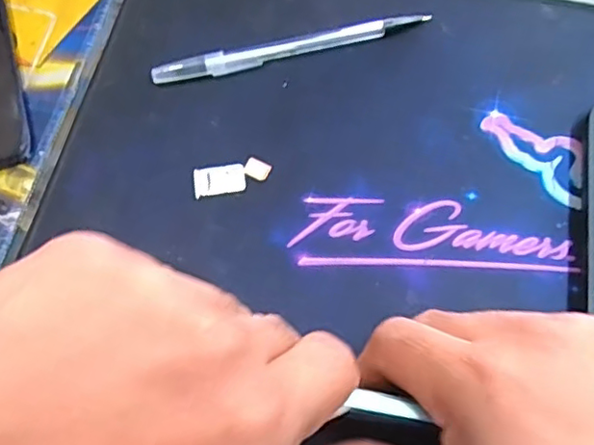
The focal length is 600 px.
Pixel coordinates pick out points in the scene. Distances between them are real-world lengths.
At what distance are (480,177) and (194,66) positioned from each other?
0.534ft

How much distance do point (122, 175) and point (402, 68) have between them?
0.159m

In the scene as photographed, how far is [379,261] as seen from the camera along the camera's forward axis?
0.295m

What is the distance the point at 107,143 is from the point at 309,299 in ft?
0.443

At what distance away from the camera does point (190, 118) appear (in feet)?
1.058

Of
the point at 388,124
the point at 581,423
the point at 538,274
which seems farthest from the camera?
the point at 388,124

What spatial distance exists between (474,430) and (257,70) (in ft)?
0.734

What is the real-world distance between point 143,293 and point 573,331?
133mm

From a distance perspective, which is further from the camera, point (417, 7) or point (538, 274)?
point (417, 7)

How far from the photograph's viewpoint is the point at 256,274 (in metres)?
0.294

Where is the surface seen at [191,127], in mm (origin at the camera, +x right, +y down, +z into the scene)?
(-56, -50, 321)

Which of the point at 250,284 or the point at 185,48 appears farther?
the point at 185,48

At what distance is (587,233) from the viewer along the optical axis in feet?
0.931

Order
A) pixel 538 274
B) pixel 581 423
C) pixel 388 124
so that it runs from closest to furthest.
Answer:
pixel 581 423, pixel 538 274, pixel 388 124

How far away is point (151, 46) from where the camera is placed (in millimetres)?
335

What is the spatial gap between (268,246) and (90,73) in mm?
142

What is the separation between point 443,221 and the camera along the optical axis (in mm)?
300

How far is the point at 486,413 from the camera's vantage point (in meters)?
0.174

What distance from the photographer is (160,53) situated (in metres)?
0.332

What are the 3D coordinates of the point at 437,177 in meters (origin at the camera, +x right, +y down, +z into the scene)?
(0.072, -0.023, 0.307)

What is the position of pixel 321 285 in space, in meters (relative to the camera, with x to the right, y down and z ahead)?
(0.012, 0.030, 0.292)

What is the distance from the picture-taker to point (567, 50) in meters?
0.324
